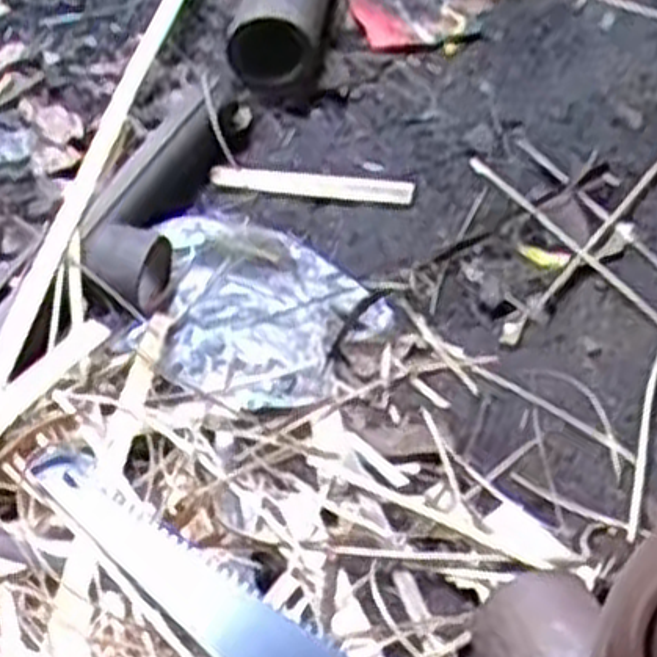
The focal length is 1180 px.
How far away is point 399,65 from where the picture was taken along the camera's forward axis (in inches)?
48.02

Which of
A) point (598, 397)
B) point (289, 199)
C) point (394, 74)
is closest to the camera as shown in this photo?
point (598, 397)

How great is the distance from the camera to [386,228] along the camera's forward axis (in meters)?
1.033

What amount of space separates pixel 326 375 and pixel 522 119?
397mm

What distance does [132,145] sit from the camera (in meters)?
1.094

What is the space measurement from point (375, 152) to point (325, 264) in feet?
0.524

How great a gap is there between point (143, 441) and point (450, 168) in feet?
1.398

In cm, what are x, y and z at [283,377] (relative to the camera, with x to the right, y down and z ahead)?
(-3.4, 3.7, 89.4)

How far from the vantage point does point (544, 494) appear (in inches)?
32.88

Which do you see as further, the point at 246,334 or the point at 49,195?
the point at 49,195

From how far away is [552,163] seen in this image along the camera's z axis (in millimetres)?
1094

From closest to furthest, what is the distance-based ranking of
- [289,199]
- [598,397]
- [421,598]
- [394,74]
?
[421,598] < [598,397] < [289,199] < [394,74]

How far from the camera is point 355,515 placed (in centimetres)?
81.3

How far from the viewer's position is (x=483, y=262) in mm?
1005

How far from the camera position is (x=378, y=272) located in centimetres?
99.3

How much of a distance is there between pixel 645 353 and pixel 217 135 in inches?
16.50

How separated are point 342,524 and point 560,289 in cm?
30.5

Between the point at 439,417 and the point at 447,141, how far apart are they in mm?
339

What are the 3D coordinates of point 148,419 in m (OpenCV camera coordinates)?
(-0.125, 0.063, 0.814)

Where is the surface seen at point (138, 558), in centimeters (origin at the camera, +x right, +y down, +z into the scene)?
(-11.9, 14.5, 72.9)

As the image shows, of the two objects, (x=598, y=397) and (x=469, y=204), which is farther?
(x=469, y=204)

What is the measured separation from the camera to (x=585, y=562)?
79.5 cm

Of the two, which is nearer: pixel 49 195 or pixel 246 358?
pixel 246 358
